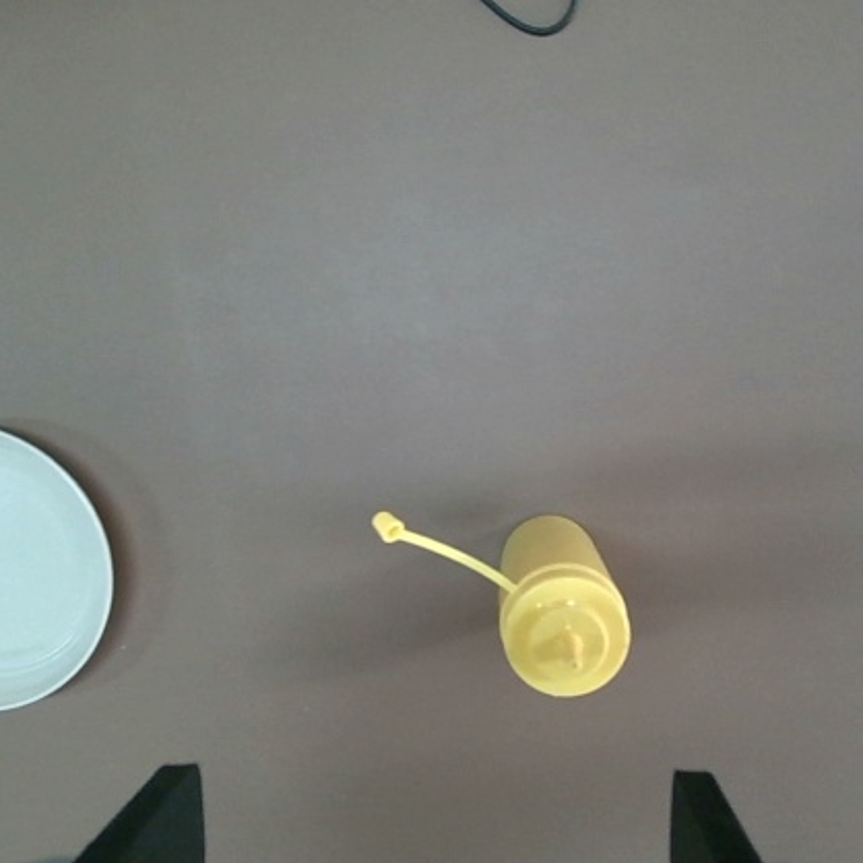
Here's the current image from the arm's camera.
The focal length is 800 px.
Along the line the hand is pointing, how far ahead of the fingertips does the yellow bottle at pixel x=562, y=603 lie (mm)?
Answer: 219 millimetres.
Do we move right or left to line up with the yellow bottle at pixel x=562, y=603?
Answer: Right.
